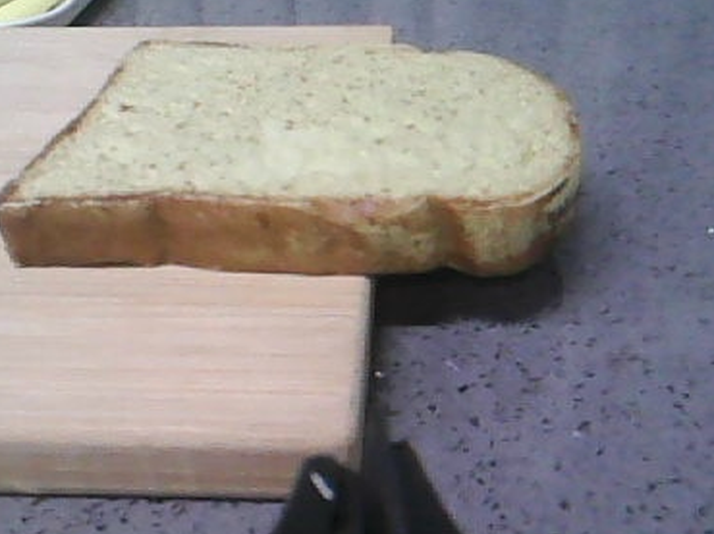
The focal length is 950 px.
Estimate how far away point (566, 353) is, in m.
0.228
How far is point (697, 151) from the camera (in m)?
0.316
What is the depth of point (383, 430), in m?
0.191
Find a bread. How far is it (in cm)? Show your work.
Location: (309, 155)
Endpoints: (38, 155), (582, 161)
Apparent span = sqrt((582 - 38)^2 + (161 - 155)^2) = 544 px
Actual span ≈ 14.1 cm
Depth = focal length * actual span / apparent span = 950 * 14.1 / 544 = 24.6 cm
